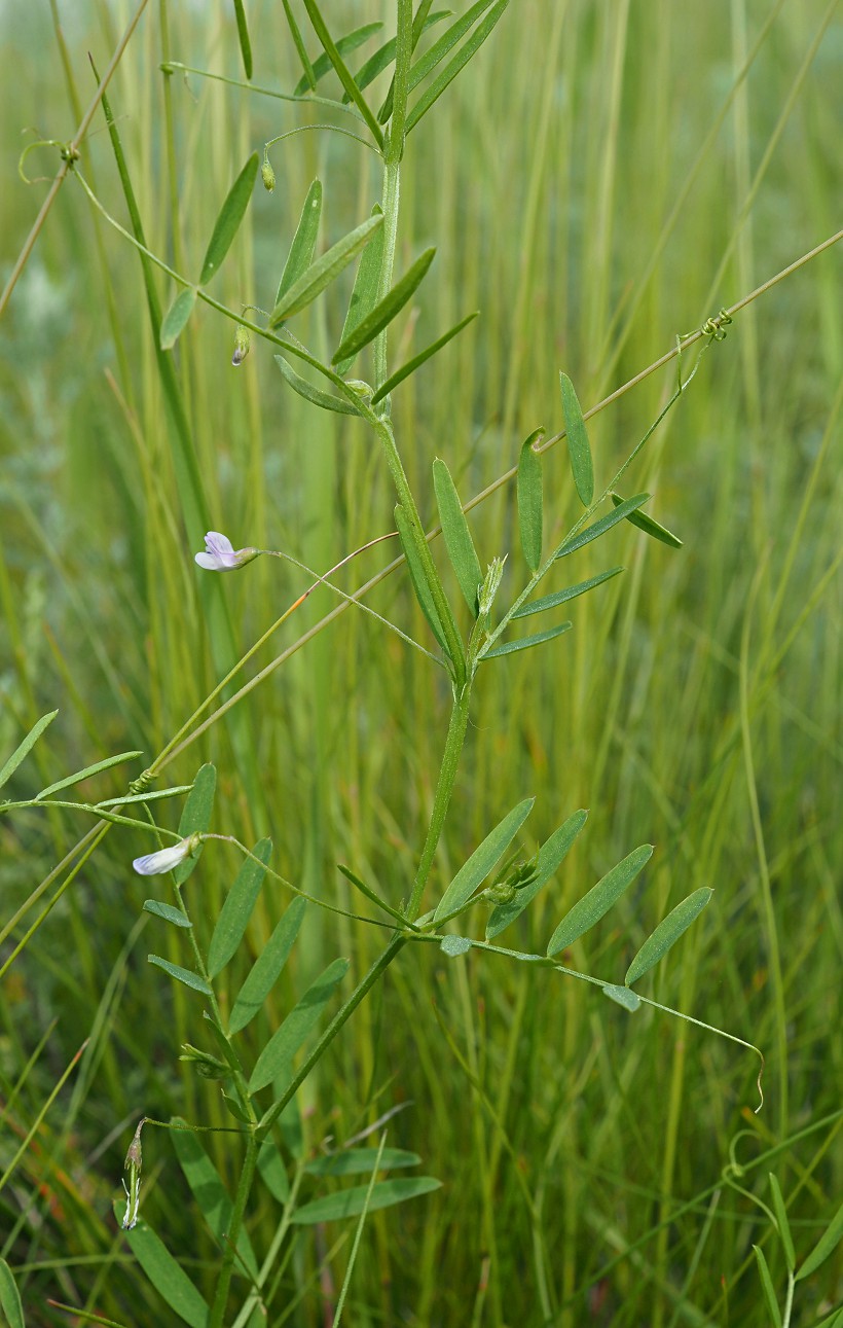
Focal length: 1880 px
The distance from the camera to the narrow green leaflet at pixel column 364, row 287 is 0.201 m.
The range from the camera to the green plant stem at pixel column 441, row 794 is 0.198 m.
